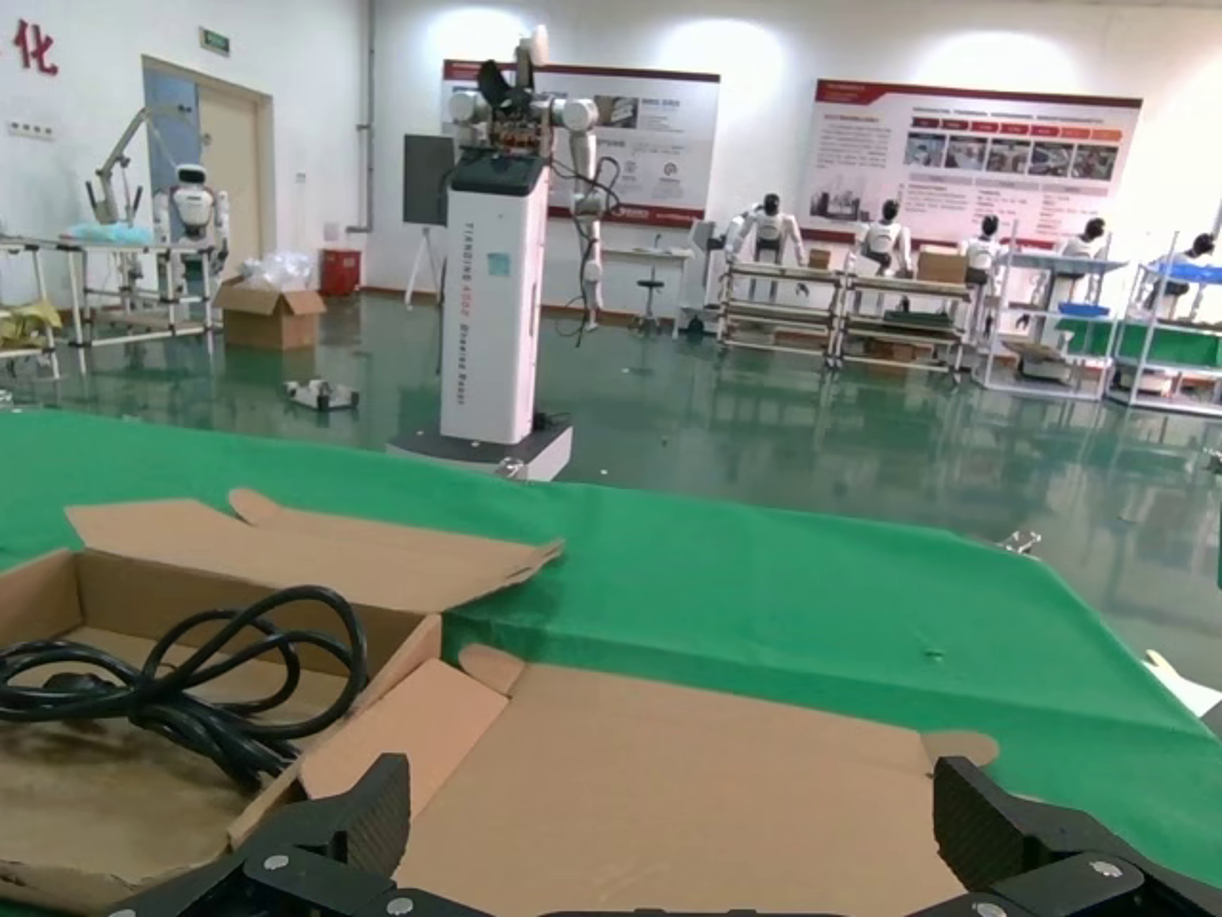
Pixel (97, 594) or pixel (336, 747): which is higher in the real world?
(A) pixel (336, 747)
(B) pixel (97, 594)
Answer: (A)
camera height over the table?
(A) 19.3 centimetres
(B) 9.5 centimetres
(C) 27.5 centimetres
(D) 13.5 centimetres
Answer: (C)
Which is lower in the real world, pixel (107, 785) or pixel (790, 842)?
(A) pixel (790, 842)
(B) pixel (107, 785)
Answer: (B)
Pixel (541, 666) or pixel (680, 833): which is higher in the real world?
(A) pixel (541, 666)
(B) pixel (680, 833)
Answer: (B)
